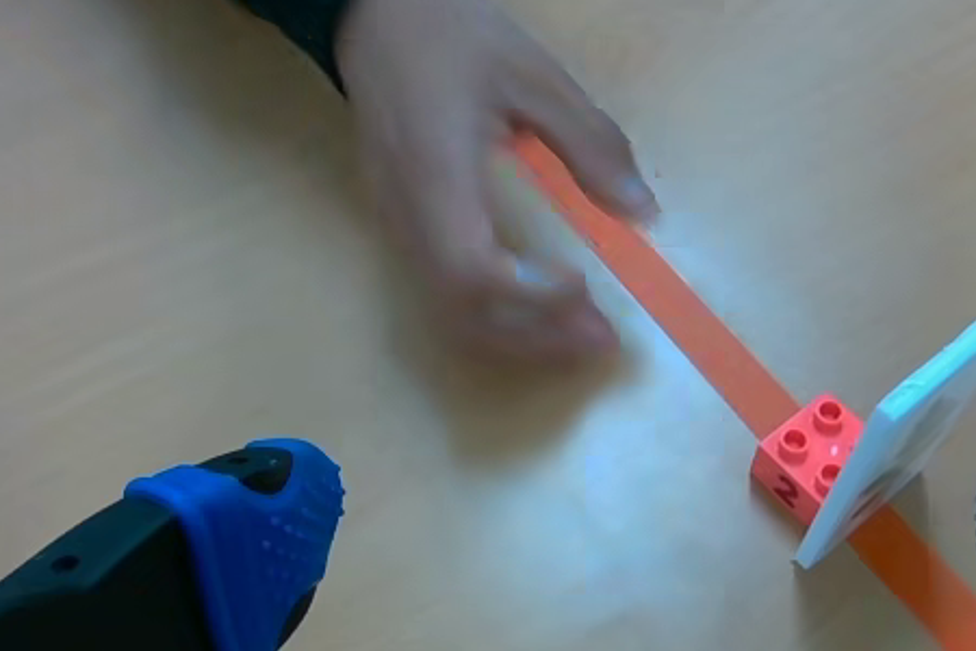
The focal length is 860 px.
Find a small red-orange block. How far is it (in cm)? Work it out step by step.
Pixel: (799, 458)
Endpoints: (777, 498), (835, 397)
Span in the image = √((835 - 777)² + (498 - 397)²) = 116 px
Real span ≈ 3.6 cm
Depth = focal length × real span / span in the image = 860 × 3.6 / 116 = 26.7 cm
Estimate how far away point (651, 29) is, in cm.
37.4
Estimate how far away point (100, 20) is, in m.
0.389
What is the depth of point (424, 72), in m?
0.257
